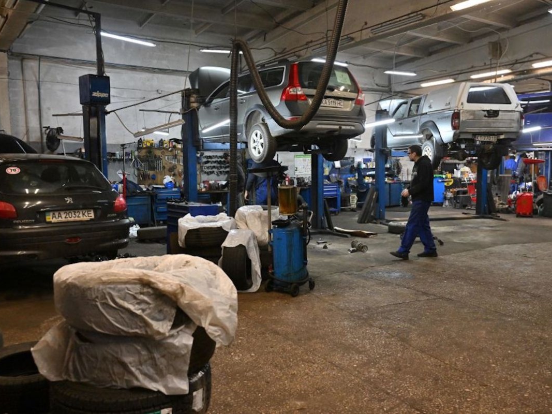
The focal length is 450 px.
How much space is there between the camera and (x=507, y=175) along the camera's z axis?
14.0 metres

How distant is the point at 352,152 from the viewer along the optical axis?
17928 millimetres

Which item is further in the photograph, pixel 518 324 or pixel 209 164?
pixel 209 164

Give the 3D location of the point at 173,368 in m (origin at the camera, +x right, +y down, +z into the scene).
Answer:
(-0.37, 0.59, 1.64)

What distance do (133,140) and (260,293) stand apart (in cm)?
941

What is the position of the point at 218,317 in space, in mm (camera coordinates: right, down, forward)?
(-215, 412, 1668)

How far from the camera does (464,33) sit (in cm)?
1557

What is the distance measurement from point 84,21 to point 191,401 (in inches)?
513

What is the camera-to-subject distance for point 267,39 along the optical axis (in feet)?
44.1

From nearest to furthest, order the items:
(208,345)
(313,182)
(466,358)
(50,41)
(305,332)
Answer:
(208,345) → (466,358) → (305,332) → (313,182) → (50,41)

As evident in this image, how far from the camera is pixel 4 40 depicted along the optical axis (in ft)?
33.1

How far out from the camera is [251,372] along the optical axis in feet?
9.43

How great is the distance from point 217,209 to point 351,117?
2588mm

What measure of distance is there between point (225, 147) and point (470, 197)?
10.0 m

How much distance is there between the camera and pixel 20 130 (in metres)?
11.4

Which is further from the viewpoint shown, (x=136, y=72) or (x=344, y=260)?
(x=136, y=72)

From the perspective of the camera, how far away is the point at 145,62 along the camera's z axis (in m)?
13.3

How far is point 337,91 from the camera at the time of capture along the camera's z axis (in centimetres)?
681

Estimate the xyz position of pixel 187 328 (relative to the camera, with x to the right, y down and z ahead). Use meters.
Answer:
(-0.33, 0.45, 1.67)

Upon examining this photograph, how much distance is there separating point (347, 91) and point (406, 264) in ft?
9.25

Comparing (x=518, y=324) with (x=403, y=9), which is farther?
(x=403, y=9)

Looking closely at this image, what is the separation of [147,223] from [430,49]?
13281 mm

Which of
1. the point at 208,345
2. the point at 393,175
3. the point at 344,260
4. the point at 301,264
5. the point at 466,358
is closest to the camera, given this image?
the point at 208,345
